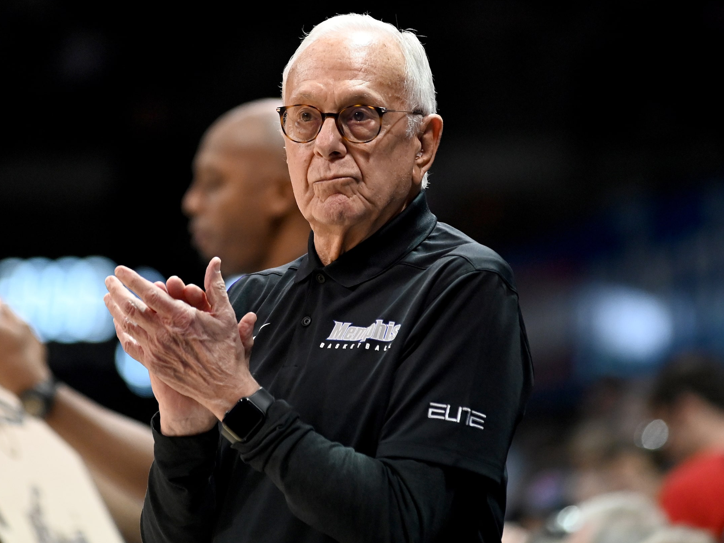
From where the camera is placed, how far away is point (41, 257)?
22.2 m

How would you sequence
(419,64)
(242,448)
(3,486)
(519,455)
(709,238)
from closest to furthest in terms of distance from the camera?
(242,448)
(419,64)
(3,486)
(709,238)
(519,455)

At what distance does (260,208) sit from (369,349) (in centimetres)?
269

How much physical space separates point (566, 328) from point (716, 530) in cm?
1007

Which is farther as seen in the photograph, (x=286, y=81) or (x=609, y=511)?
(x=609, y=511)

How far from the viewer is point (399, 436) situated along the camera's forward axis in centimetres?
284

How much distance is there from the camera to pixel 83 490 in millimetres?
4851

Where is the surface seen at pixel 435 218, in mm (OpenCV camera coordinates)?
(116, -83, 3506)

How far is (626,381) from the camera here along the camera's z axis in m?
16.7

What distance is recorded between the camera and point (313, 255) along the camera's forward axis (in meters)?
3.40

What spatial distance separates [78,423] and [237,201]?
2.60 feet

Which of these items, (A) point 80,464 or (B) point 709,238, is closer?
(A) point 80,464

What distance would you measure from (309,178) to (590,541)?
4.05 metres

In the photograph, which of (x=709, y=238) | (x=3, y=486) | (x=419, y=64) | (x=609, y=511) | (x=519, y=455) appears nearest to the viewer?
(x=419, y=64)

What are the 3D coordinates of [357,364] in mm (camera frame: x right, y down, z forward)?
(-6, 126, 3021)

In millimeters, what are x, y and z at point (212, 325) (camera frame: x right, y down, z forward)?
(-188, 68, 2801)

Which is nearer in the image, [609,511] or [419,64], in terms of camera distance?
[419,64]

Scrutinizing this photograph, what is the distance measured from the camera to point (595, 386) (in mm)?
17556

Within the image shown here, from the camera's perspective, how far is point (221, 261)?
5978 millimetres

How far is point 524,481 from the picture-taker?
18.2 metres

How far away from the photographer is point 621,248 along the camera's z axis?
17143 mm

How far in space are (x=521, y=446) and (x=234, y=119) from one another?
569 inches

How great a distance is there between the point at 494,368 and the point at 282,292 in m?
0.56
